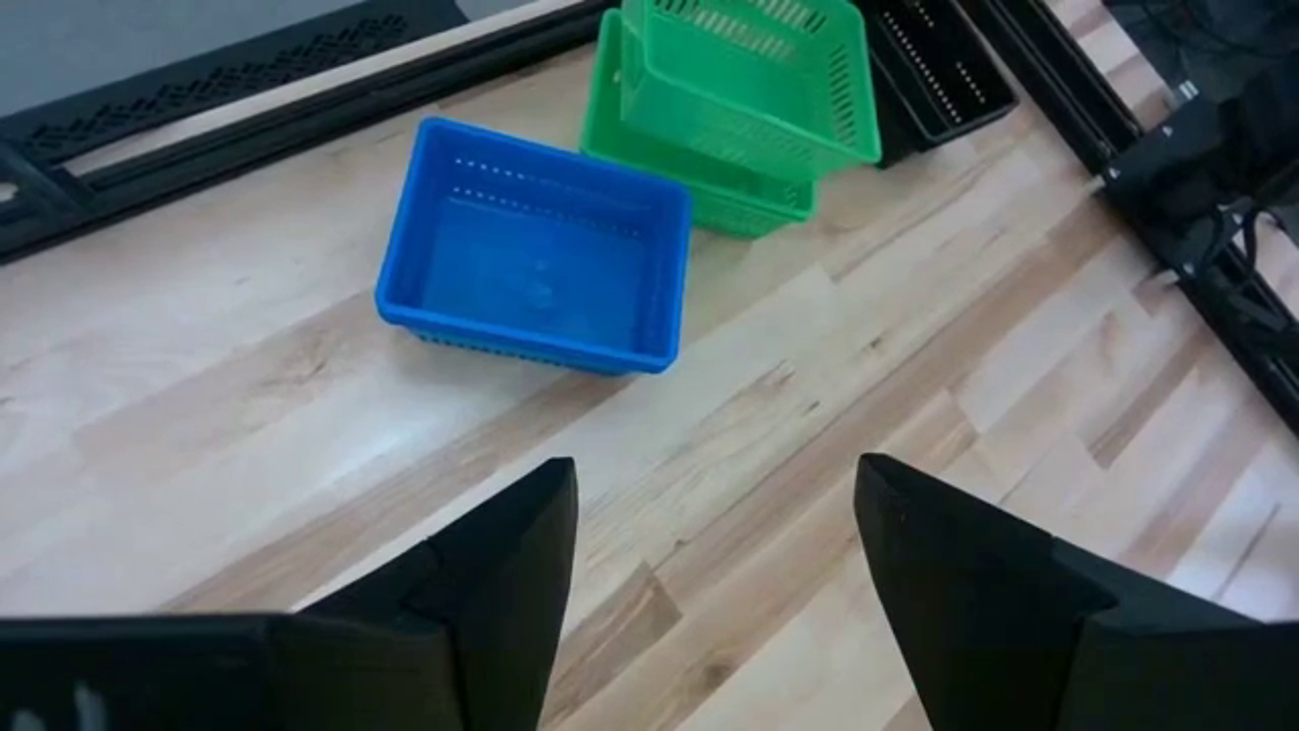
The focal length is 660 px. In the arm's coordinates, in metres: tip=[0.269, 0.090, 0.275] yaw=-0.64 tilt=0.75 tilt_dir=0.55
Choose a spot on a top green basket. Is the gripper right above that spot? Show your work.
Top green basket: at (745, 70)
Where the gripper would land: (507, 564)
Gap right in the picture ≈ 0.128 m
Gap up in the picture ≈ 0.324 m
Picture right, in the arm's axes = (cos(yaw), sin(yaw)) = (cos(-0.64), sin(-0.64)) = (0.802, -0.597)
Picture up, in the arm's axes = (-sin(yaw), cos(yaw)) = (0.597, 0.802)
Move = gap right × picture right + gap up × picture up = 0.128 × (0.802, -0.597) + 0.324 × (0.597, 0.802) = (0.296, 0.183) m
New position = tip + move = (0.269, 0.090) + (0.296, 0.183) = (0.565, 0.273) m
Distance to move = √(0.296² + 0.183²) = 0.348 m
Lined up (within 0.02 m)? 0.348 ≥ 0.02, so no
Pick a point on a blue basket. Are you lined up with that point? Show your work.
Blue basket: at (538, 246)
Where the gripper would land: (507, 564)
Gap right in the picture ≈ 0.003 m
Gap up in the picture ≈ 0.190 m
Picture right, in the arm's axes = (cos(yaw), sin(yaw)) = (cos(-0.64), sin(-0.64)) = (0.802, -0.597)
Picture up, in the arm's axes = (-sin(yaw), cos(yaw)) = (0.597, 0.802)
Move = gap right × picture right + gap up × picture up = 0.003 × (0.802, -0.597) + 0.190 × (0.597, 0.802) = (0.116, 0.151) m
New position = tip + move = (0.269, 0.090) + (0.116, 0.151) = (0.385, 0.241) m
Distance to move = √(0.116² + 0.151²) = 0.190 m
Lined up (within 0.02 m)? 0.190 ≥ 0.02, so no
